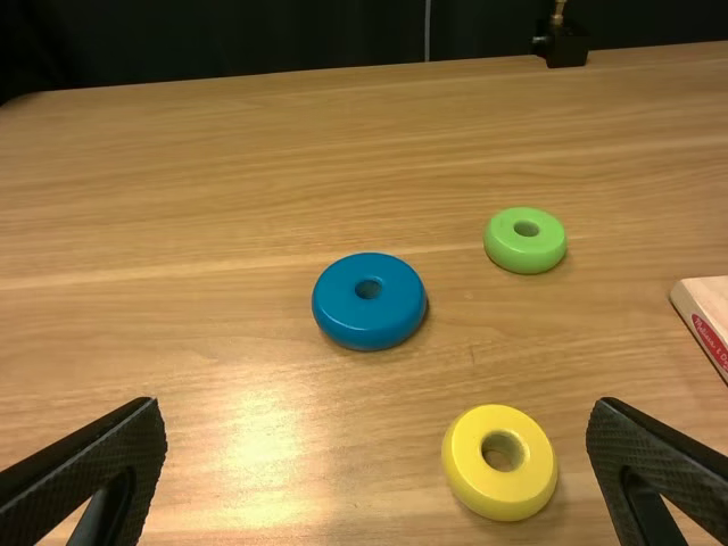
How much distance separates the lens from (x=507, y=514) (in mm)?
174

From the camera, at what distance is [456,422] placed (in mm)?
198

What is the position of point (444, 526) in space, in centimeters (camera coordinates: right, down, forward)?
(3.2, 10.7, 18.5)

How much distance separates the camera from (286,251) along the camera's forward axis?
12.47 inches

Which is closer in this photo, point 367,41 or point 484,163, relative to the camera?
point 484,163

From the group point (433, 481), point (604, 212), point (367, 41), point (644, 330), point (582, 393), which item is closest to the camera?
point (433, 481)

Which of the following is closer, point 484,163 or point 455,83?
point 484,163

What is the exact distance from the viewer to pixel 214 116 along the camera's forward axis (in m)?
0.482

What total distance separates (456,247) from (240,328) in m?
0.154

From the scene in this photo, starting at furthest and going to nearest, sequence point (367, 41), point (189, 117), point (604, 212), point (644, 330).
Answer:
point (367, 41)
point (189, 117)
point (604, 212)
point (644, 330)

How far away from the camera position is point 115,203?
1.221 ft

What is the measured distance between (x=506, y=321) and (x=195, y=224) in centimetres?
24.0

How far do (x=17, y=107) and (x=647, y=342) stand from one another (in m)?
0.682

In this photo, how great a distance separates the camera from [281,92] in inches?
20.33

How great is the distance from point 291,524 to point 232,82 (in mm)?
516

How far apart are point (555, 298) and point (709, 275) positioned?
10.2 centimetres

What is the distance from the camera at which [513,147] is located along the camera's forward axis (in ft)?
1.325

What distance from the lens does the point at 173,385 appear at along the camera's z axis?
24.2 centimetres

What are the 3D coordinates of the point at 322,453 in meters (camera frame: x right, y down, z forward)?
(-0.022, 0.087, 0.211)

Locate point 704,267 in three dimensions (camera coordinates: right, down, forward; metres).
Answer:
(0.218, -0.002, 0.285)

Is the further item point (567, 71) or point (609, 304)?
point (567, 71)

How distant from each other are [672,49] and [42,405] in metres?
0.733

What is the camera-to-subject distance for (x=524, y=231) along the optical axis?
11.81 inches
